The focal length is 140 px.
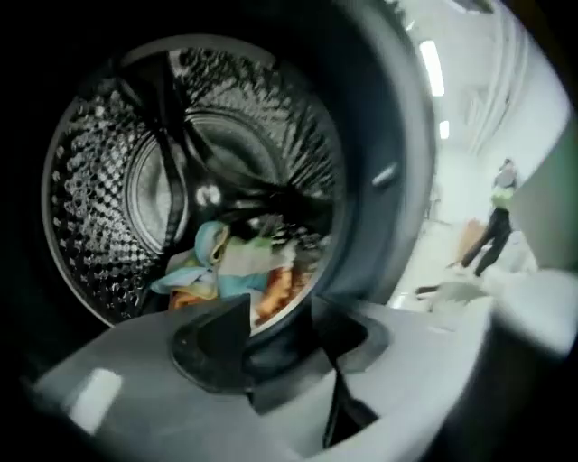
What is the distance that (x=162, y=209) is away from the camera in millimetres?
329

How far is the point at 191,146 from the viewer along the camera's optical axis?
324 mm

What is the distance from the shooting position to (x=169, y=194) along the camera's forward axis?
32.9 cm

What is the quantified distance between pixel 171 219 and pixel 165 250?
109 mm

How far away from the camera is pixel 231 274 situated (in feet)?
0.633

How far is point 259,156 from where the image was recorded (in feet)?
1.427

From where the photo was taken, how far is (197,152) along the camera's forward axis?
1.122 feet

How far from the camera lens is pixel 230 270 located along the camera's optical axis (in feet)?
0.643

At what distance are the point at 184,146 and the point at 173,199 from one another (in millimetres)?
166

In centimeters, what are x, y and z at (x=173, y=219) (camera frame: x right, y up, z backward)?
(-35.6, 3.2, -35.8)

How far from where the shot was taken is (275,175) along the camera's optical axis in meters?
0.476

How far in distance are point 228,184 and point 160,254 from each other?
0.334 metres

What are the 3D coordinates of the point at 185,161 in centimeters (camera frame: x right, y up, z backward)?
(-30.6, 21.0, -33.2)

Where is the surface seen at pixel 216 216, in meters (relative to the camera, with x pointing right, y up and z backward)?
(-0.246, 0.049, -0.446)

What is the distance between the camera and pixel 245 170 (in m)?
0.438
